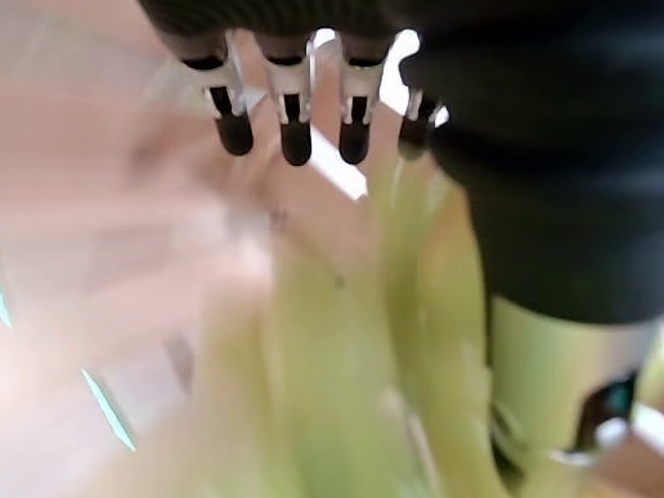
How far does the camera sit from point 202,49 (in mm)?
88

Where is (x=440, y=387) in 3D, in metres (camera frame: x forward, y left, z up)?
(0.127, -0.035, -0.045)

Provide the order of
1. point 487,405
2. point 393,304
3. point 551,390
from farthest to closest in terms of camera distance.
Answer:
1. point 393,304
2. point 487,405
3. point 551,390

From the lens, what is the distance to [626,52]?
0.045 metres

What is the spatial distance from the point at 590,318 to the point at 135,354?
0.166 metres

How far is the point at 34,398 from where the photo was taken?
0.482 feet

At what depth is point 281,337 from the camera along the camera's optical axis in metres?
0.165

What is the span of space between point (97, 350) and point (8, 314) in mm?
36

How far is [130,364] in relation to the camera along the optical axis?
0.544 ft

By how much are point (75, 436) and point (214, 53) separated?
13.7cm

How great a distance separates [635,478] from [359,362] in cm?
12.9

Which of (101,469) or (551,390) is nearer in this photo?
(551,390)

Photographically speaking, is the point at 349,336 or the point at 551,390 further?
the point at 349,336

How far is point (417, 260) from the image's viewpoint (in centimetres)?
13.7

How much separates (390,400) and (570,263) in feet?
0.306

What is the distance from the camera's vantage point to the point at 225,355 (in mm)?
174

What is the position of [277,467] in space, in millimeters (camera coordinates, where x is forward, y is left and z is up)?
(141, 20, -79)

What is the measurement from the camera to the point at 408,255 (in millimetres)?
140

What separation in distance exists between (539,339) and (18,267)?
0.665ft

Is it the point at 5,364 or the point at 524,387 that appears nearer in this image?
the point at 524,387

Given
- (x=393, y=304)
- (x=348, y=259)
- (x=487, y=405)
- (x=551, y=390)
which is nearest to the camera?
(x=551, y=390)

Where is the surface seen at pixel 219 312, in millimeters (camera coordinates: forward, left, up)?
(191, 53, -30)

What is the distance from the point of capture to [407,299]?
0.455 ft
